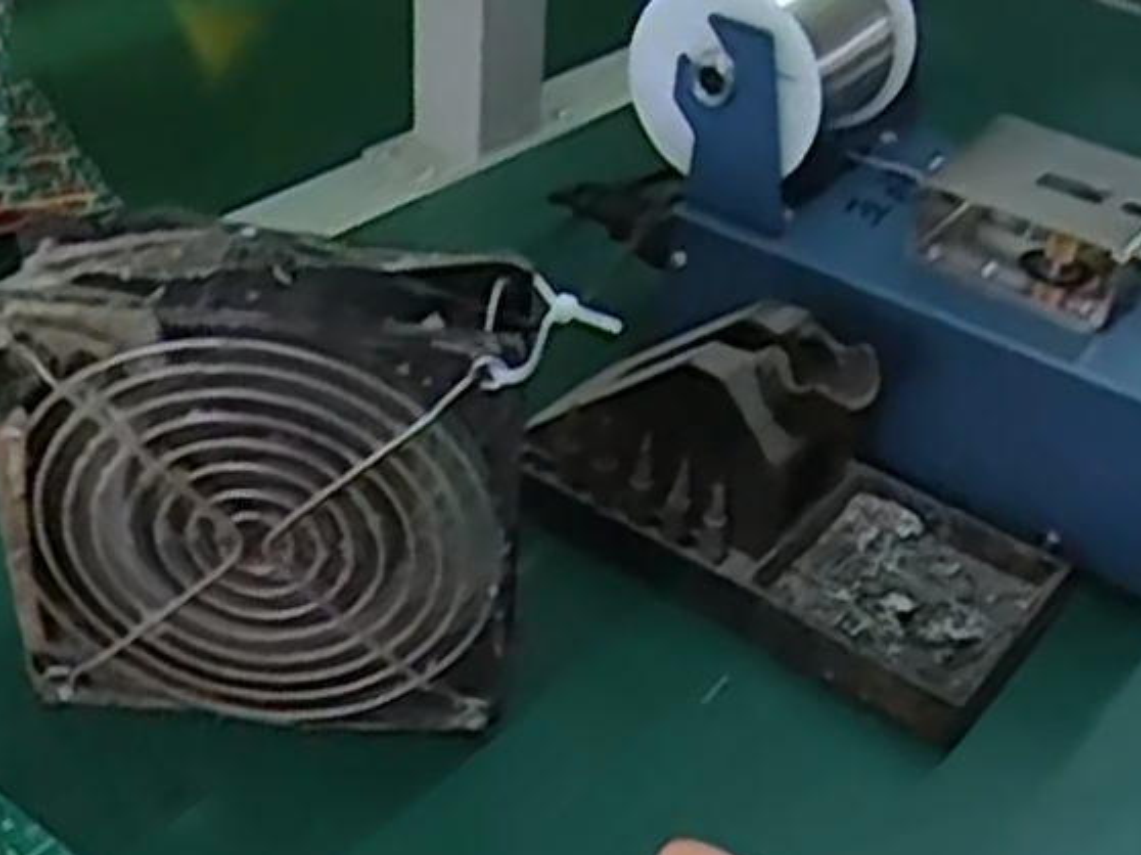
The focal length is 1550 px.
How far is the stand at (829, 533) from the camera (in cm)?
44.4
